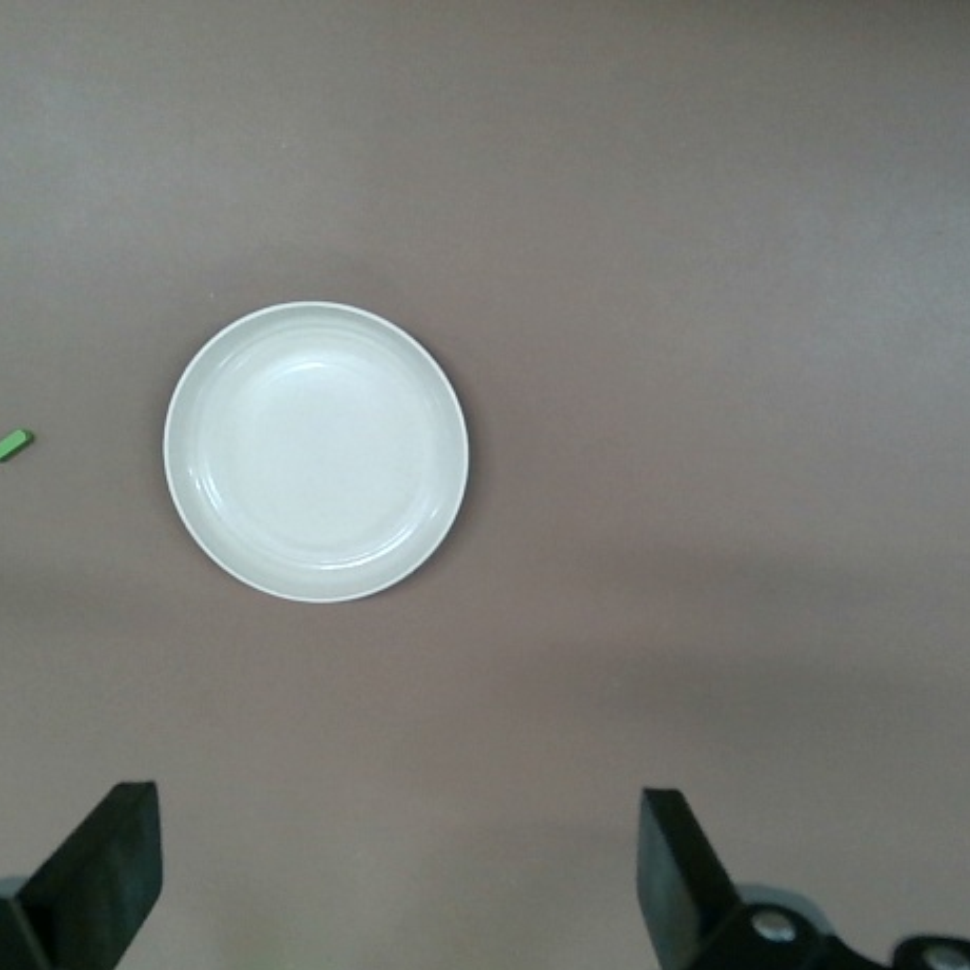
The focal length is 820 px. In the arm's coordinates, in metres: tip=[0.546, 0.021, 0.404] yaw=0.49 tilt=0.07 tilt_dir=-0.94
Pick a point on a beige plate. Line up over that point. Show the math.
Beige plate: pixel (319, 450)
Spot straight below the gripper: (433, 489)
Gap right in the image ~ -0.077 m
Gap up in the image ~ 0.026 m
Image right, in the arm's axes = (cos(yaw), sin(yaw)) = (cos(0.49), sin(0.49)) = (0.882, 0.471)
Image up, in the arm's axes = (-sin(yaw), cos(yaw)) = (-0.471, 0.882)
Move = gap right * image right + gap up * image up = -0.077 * (0.882, 0.471) + 0.026 * (-0.471, 0.882) = (-0.080, -0.013) m
Target = tip + move = (0.546, 0.021) + (-0.080, -0.013) = (0.466, 0.008) m
Distance to move = sqrt((-0.080)**2 + (-0.013)**2) = 0.081 m
Already lined up (within 0.02 m)? 0.081 >= 0.02, so no
